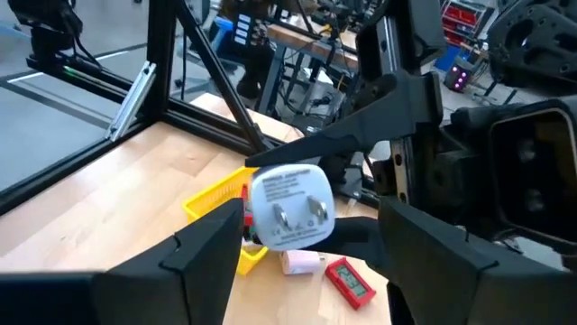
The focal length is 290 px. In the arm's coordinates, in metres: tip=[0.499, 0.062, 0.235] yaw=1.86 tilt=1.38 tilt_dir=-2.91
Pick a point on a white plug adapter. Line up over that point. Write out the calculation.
White plug adapter: pixel (290, 208)
Where the gripper would land: (315, 210)
Error right in the image ≈ -0.009 m
Error up in the image ≈ 0.001 m
Image right, in the arm's axes = (cos(yaw), sin(yaw)) = (cos(1.86), sin(1.86)) = (-0.285, 0.958)
Image up, in the arm's axes = (-sin(yaw), cos(yaw)) = (-0.958, -0.285)
Move = error right · image right + error up · image up = -0.009 · (-0.285, 0.958) + 0.001 · (-0.958, -0.285) = (0.002, -0.009) m
Goal = tip + move = (0.499, 0.062) + (0.002, -0.009) = (0.501, 0.053) m
Length of the move = √(0.002² + (-0.009)²) = 0.009 m
Lined up already (within 0.02 m)? 0.009 < 0.02, so yes
